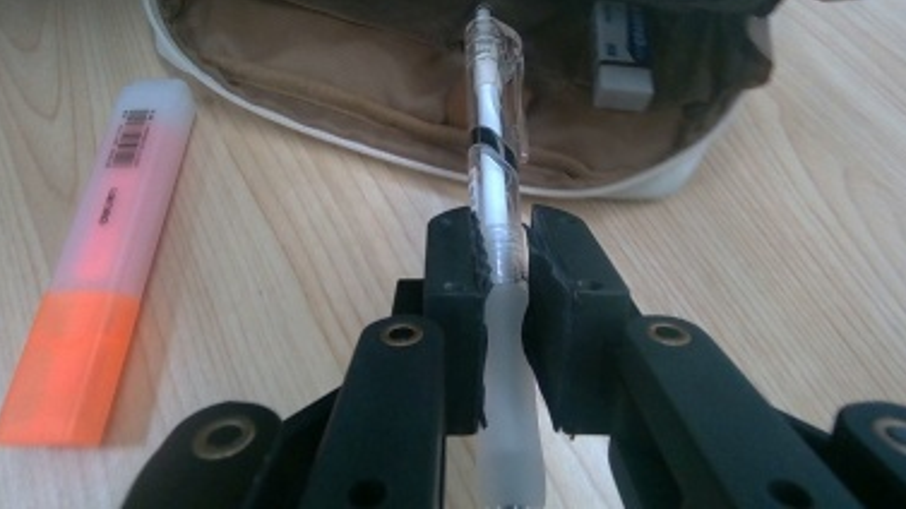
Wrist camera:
Q1. Would rotating the camera to the left push the white eraser at column 623, row 68 further from the centre of view?
A1. Yes.

Q2. Sweeping a sheet leftward across the whole view, which ends up covered first: the white eraser at column 623, row 68 or the highlighter at column 97, row 258?
A2. The white eraser.

Q3. Tearing strips off a print of this image starting at its bottom, which of the white eraser at column 623, row 68 or the highlighter at column 97, row 258 is torn away first?
A3. The highlighter.

Q4. Should a centred tool travel towards or away from the left side of the frame to grab the highlighter at column 97, row 258?
A4. Towards.

